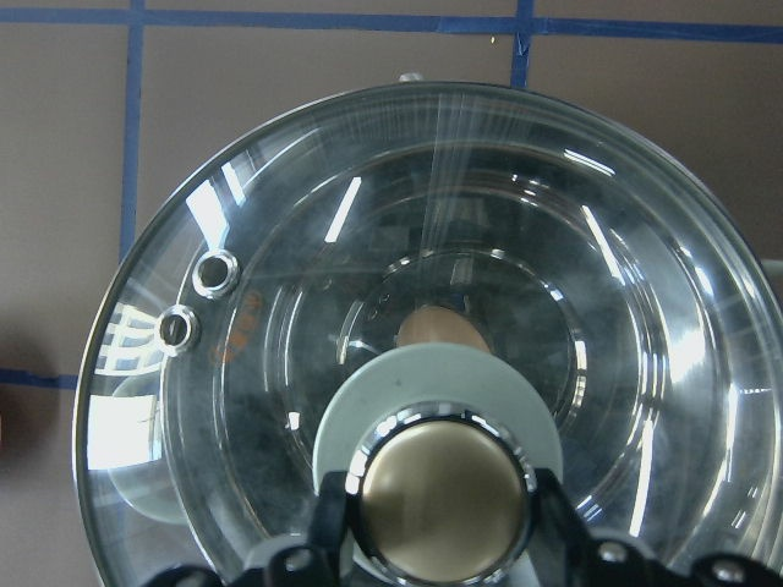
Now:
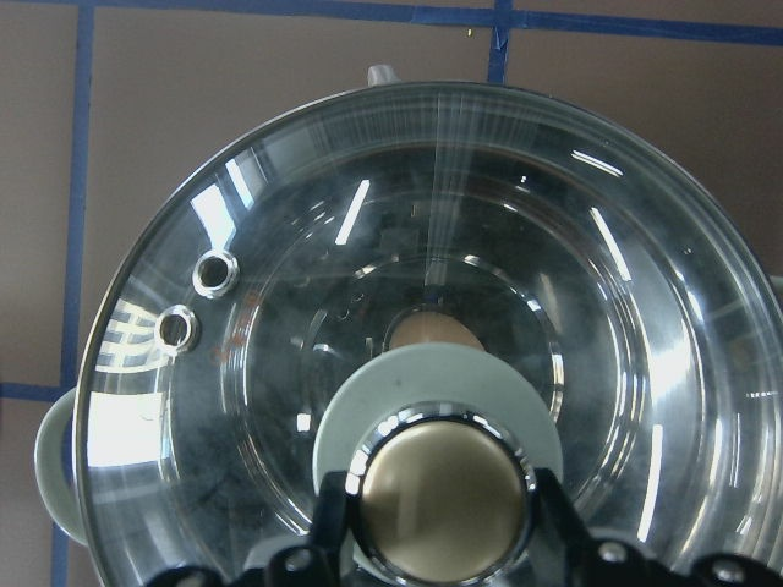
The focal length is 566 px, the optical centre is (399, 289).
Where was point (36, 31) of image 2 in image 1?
[90, 49]
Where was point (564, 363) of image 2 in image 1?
[586, 349]
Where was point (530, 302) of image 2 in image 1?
[553, 292]
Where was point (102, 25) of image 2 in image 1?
[150, 42]
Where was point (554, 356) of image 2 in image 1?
[577, 342]
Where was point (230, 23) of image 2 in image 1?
[268, 38]
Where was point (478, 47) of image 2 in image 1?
[501, 53]
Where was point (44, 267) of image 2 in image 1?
[98, 267]
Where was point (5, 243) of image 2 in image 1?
[62, 245]
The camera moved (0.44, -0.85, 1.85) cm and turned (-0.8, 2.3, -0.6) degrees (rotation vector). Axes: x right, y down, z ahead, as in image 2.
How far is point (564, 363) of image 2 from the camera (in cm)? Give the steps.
Match in image 1: (586, 349)
Lens distortion: small
Corrected for the turn = (586, 349) rotated by (0.8, -2.3, 0.6) degrees = (560, 342)
Disparity in y = 342 - 363 = -21 px
Pixels from centre = 342 - 289 = 53 px
Depth = (focal length · move down - pixels from centre · move ahead) / disparity = (566 · (-0.85) - 53 · 1.85) / (-21) = (-481.1 - 98.05) / (-21) = -579.15 / (-21) = 27.6 cm
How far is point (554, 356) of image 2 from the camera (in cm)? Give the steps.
Match in image 1: (577, 342)
Lens distortion: small
Corrected for the turn = (577, 342) rotated by (0.8, -2.3, 0.6) degrees = (552, 335)
Disparity in y = 335 - 356 = -21 px
Pixels from centre = 335 - 289 = 46 px
Depth = (focal length · move down - pixels from centre · move ahead) / disparity = (566 · (-0.85) - 46 · 1.85) / (-21) = (-481.1 - 85.1) / (-21) = -566.2 / (-21) = 27.0 cm
